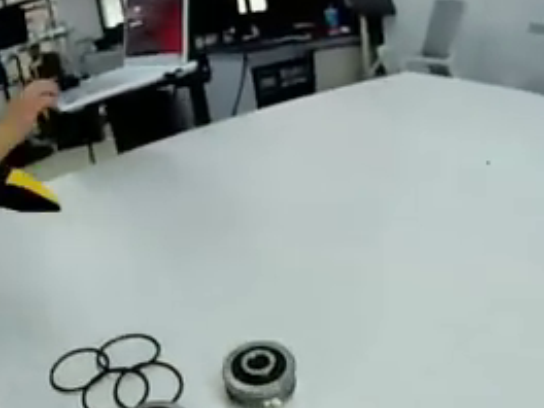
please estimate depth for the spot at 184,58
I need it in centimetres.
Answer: roughly 74.2 cm
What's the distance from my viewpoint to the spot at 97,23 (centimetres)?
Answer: roughly 494.1 cm
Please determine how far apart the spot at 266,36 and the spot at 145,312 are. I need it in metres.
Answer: roughly 2.379 m
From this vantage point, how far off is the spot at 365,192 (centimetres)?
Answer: roughly 47.1 cm
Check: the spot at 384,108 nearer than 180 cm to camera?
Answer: yes
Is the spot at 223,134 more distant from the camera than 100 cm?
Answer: no
